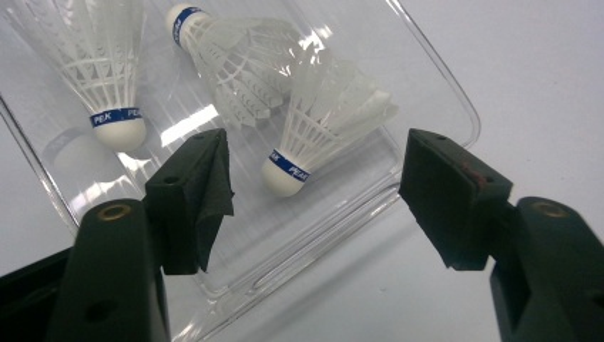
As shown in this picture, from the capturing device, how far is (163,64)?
20.0cm

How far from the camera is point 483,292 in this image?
0.199 metres

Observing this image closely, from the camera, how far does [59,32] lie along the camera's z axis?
14.5 cm

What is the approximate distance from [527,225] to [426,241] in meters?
0.140

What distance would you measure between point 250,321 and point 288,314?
23mm

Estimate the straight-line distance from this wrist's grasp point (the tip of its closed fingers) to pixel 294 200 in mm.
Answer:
92

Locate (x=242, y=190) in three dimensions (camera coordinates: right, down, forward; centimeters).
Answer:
(-3.7, 1.2, 19.4)

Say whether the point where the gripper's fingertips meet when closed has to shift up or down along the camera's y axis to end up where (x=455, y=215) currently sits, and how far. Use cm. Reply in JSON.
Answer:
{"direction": "down", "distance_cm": 1.7}

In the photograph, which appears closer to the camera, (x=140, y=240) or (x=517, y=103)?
(x=140, y=240)

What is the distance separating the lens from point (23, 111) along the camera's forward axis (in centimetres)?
18.9

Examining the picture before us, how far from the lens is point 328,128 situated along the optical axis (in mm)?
157

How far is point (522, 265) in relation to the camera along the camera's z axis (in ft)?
0.214

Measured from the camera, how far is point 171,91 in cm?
19.8

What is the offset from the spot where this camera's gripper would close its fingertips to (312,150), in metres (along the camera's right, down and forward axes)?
(0.001, -0.006, 0.056)

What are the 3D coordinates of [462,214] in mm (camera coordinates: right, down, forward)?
(42, 11, 81)

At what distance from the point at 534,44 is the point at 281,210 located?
0.728ft

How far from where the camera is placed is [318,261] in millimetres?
192

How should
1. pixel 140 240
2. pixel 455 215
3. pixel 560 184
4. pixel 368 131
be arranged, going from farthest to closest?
pixel 560 184 > pixel 368 131 > pixel 455 215 > pixel 140 240

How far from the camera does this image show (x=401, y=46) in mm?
216

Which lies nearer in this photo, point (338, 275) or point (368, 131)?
point (368, 131)

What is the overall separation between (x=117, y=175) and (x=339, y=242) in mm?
143

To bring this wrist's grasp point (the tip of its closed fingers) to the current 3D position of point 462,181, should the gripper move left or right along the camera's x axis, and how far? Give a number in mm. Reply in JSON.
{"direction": "right", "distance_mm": 37}

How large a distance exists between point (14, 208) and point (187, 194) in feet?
0.578

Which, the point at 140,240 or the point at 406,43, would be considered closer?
the point at 140,240

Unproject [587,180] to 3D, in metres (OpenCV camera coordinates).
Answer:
(0.201, 0.006, 0.216)

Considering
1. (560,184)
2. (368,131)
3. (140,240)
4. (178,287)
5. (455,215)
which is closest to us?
(140,240)

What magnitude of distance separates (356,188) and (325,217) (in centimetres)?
2.8
